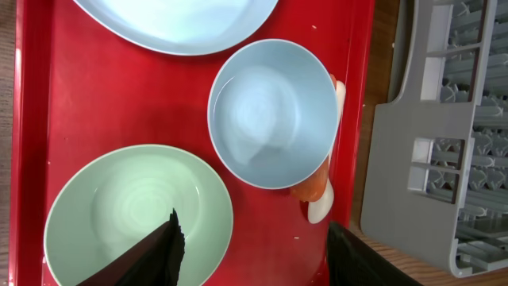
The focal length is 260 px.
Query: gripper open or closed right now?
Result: Open, fingers apart
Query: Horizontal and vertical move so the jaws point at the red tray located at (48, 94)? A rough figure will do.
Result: 149 millimeters to the left, then 23 millimeters up
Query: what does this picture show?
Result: A top-down view of pale bowls on a red tray next to a grey plastic rack, with black gripper fingers in the foreground.
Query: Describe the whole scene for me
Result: A red tray on a wooden surface holds three pale bowls, one greenish and the others bluish-white, with an orange and white item partly hidden under the middle one. A grey plastic rack or basket sits to the right of the tray. Two black gripper fingers reach in from the bottom edge.
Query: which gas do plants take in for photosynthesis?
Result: Plants take in carbon dioxide.
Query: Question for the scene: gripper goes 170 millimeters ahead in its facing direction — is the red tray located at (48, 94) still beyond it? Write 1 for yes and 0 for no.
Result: 0
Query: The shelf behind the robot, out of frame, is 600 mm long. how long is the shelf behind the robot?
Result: 600 mm
